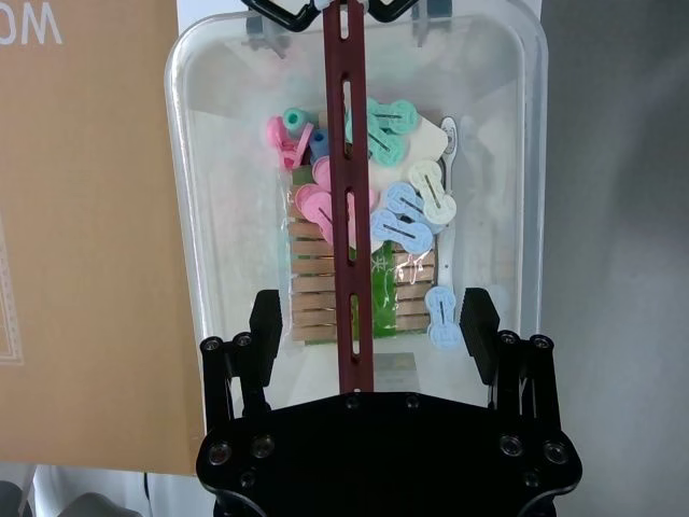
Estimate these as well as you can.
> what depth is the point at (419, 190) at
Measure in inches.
13.4 inches.
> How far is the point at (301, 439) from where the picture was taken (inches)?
4.4 inches.
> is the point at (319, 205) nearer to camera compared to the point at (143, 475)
yes
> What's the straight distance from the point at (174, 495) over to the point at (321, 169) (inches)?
25.1 inches or so.
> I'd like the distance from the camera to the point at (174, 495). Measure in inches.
27.1 inches, roughly.
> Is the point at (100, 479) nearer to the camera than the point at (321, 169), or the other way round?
It looks like the point at (321, 169) is nearer.
